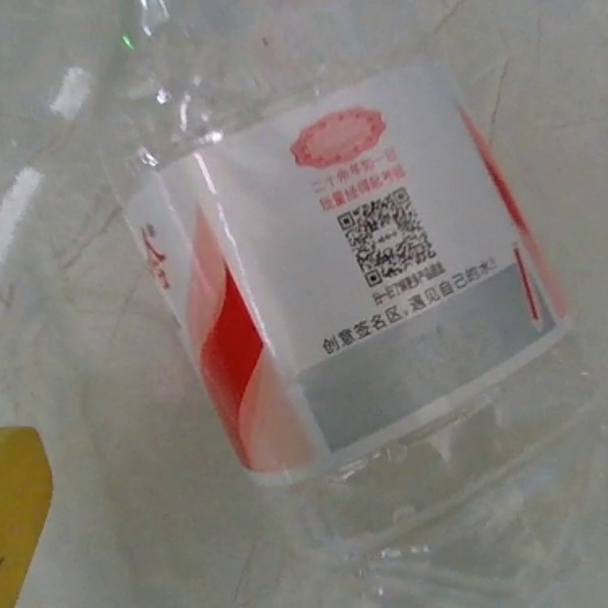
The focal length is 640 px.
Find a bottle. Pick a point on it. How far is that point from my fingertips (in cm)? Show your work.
Where the fingertips would meet: pixel (365, 461), depth ≈ 9.3 cm
Bottle: pixel (325, 219), depth ≈ 8.8 cm
Forward = object depth − fingertip depth = 8.8 − 9.3 = -0.5 cm
Right of the fingertips ≈ -0.6 cm
Down from the fingertips ≈ -3.5 cm
Total distance = √(forward² + right² + down²) = √((-0.5)² + (-0.6)² + (-3.5)²) = 3.6 cm
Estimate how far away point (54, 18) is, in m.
0.148
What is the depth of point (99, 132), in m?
0.146
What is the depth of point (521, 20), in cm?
16.9
